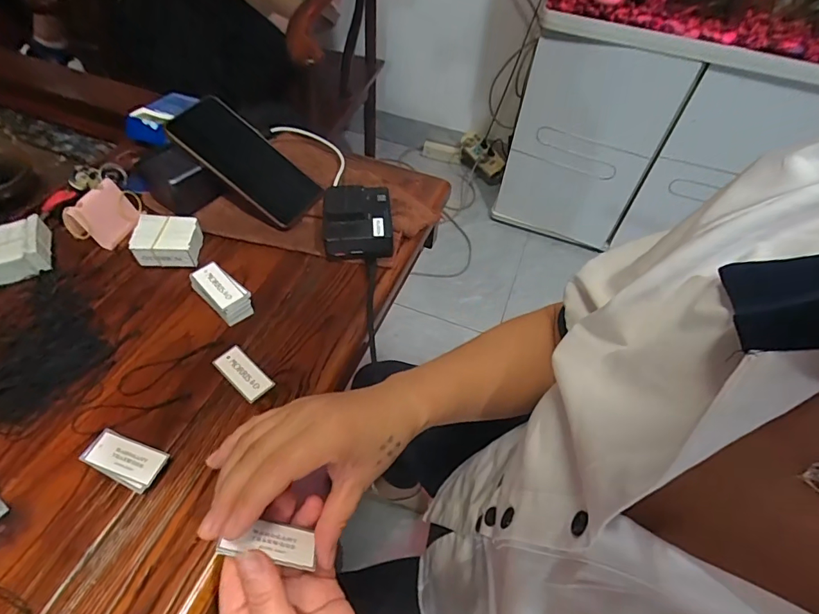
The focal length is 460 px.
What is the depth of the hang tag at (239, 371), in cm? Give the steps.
Edge pixels: (223, 353), (263, 395)
Actual span ≈ 5.1 cm
Span in the image = √((263 - 223)² + (395 - 353)²) = 58 px
Depth = focal length × actual span / span in the image = 460 × 5.1 / 58 = 40.4 cm
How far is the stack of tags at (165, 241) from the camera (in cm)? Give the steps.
Edge pixels: (129, 241), (203, 241)
Actual span ≈ 7.7 cm
Span in the image = 203 - 129 = 74 px
Depth = focal length × actual span / span in the image = 460 × 7.7 / 74 = 47.9 cm
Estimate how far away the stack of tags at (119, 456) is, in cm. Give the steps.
Edge pixels: (93, 441), (157, 475)
Actual span ≈ 5.6 cm
Span in the image = √((157 - 93)² + (475 - 441)²) = 72 px
Depth = focal length × actual span / span in the image = 460 × 5.6 / 72 = 35.8 cm
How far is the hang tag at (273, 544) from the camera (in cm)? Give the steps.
Edge pixels: (218, 541), (315, 559)
Actual span ≈ 5.8 cm
Span in the image = √((315 - 218)² + (559 - 541)²) = 99 px
Depth = focal length × actual span / span in the image = 460 × 5.8 / 99 = 26.9 cm
